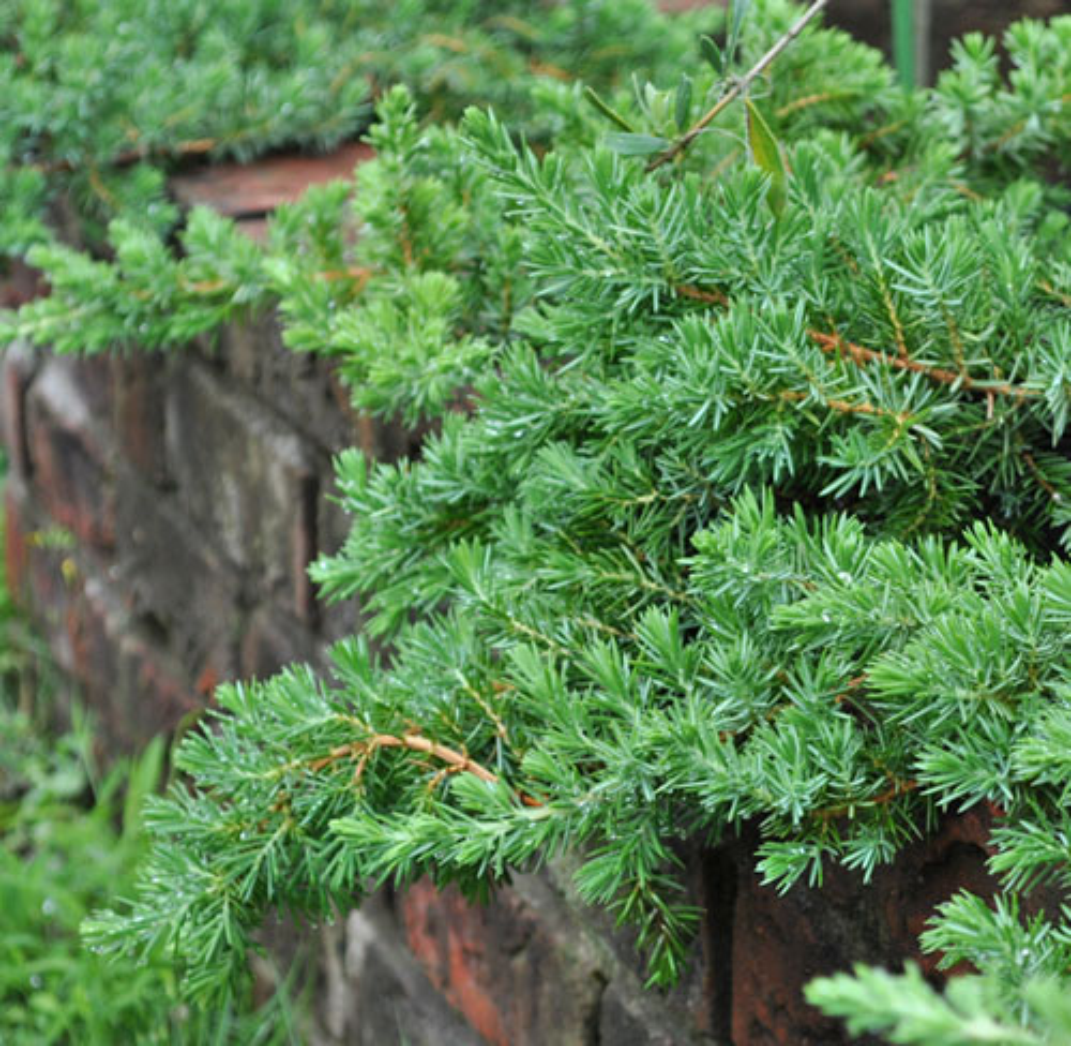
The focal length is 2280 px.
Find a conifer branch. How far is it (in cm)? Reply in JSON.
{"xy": [917, 367], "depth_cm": 90.3}
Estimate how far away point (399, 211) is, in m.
1.06
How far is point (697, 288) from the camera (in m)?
0.93
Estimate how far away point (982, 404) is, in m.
0.91
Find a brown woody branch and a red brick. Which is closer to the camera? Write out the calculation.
Brown woody branch: pixel (412, 746), depth ≈ 90.9 cm
Red brick: pixel (264, 181), depth ≈ 145.8 cm
Comparison: 90.9 < 145.8
Closer to the camera: brown woody branch
